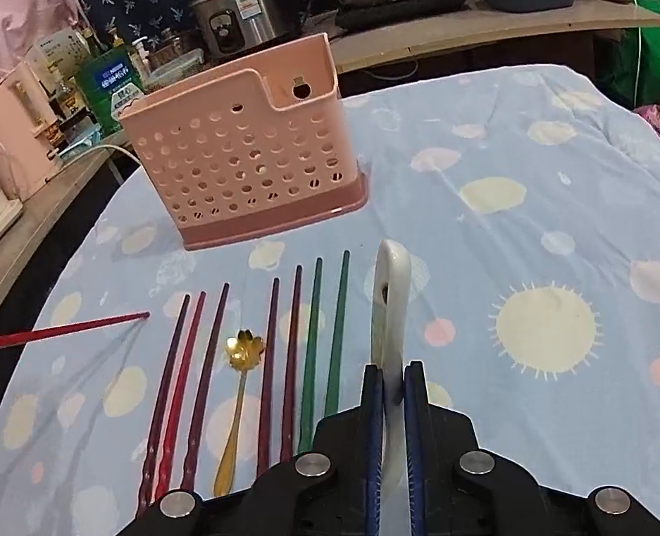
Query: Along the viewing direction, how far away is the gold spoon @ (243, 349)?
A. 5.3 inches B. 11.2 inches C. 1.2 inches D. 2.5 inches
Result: B
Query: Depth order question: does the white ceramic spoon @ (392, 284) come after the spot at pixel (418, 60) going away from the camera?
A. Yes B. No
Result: B
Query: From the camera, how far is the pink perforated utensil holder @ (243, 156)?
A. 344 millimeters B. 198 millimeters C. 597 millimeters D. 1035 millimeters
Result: A
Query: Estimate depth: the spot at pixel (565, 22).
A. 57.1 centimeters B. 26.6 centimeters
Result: A
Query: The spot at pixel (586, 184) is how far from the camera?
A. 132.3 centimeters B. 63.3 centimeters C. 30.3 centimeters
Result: C
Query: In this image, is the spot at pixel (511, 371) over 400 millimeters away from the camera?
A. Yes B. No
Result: B
